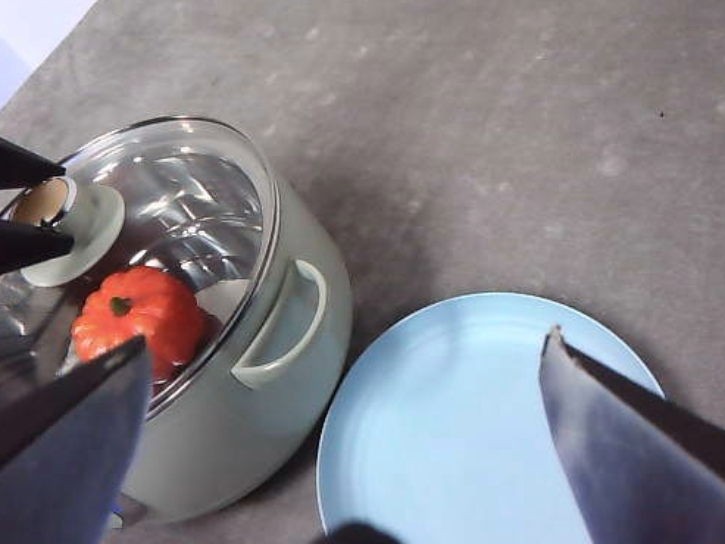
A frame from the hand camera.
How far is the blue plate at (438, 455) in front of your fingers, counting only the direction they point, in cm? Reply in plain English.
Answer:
The along-axis distance from the fingertips to the blue plate at (438, 455) works out to 20.4 centimetres.
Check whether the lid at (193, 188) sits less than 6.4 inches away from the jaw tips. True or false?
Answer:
False.
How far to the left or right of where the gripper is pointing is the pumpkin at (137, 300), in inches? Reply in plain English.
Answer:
Lining my fingers up with the pumpkin at (137, 300) takes a sideways move of 5.2 inches left.
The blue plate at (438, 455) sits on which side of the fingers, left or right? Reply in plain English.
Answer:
Aligning the TCP with the blue plate at (438, 455) requires a shift to the right.
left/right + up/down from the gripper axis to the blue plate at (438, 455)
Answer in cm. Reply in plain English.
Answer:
The in-plane displacement from the gripper axis to the blue plate at (438, 455) amounts to 5.5 centimetres right and 19.9 centimetres down.
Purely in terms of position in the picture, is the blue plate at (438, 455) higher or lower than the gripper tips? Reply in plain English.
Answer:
In the picture, the blue plate at (438, 455) appears lower than the gripper tips.
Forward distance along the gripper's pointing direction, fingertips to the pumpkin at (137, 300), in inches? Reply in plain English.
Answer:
Along the tool axis, the pumpkin at (137, 300) sits beyond the tool tip by 10.1 inches.
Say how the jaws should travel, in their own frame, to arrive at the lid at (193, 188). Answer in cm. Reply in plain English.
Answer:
In the end effector's frame, the offset from the fingertips to the lid at (193, 188) is 11.0 centimetres left, 7.7 centimetres down and 34.0 centimetres forward.
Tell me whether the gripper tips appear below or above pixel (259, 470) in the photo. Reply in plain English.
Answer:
The gripper tips appear above pixel (259, 470) in the photo.
